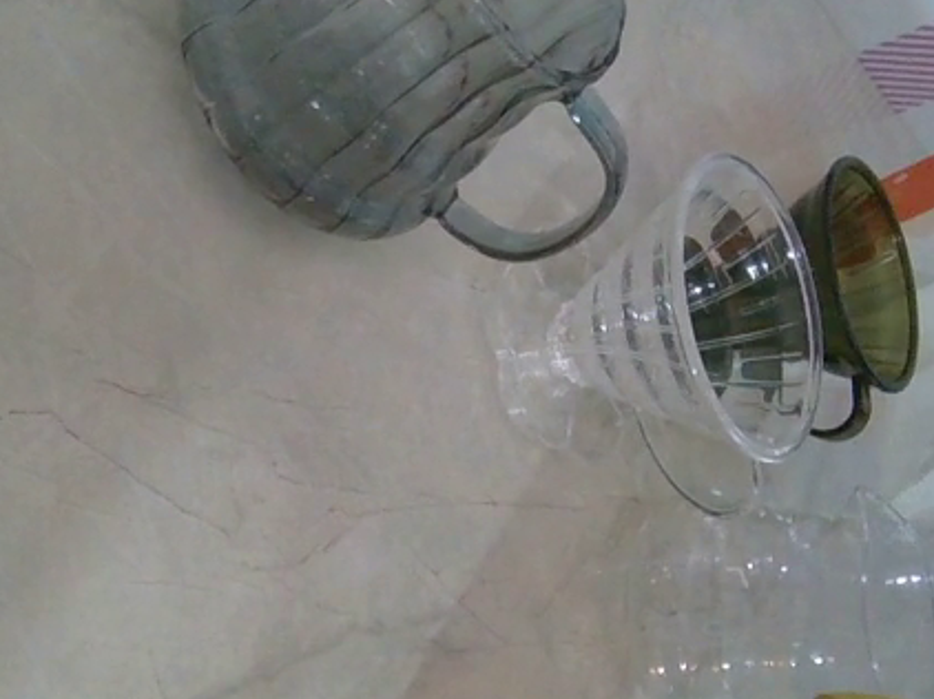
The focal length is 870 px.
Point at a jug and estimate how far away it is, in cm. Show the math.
Pixel: (375, 25)
Edges: (189, 70), (603, 70)
Apparent size = 603 - 189 = 414 px
Physical size: about 11.0 cm
Depth = focal length * physical size / apparent size = 870 * 11.0 / 414 = 23.1 cm
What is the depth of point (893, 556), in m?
0.578
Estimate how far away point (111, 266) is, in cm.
22.9
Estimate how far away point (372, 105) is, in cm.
22.4
